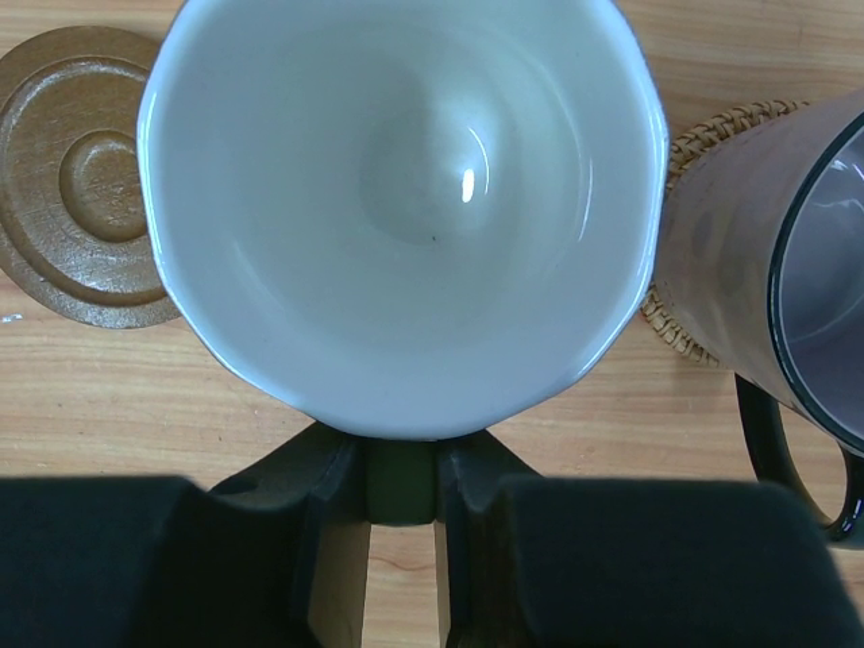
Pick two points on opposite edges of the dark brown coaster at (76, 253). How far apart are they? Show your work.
Physical span ≈ 10.8 cm
Edge pixels: (68, 29), (92, 325)
Apparent span = √((92 - 68)² + (325 - 29)²) = 297 px
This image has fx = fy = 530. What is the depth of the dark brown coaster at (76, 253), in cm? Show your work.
Distance = focal length · physical span / apparent span = 530 · 10.8 / 297 = 19.3 cm
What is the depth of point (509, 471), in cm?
8.1
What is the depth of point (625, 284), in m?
0.09
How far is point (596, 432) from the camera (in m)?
0.22
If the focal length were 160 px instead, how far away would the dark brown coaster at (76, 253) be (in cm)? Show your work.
Distance = focal length · physical span / apparent span = 160 · 10.8 / 297 = 5.8 cm
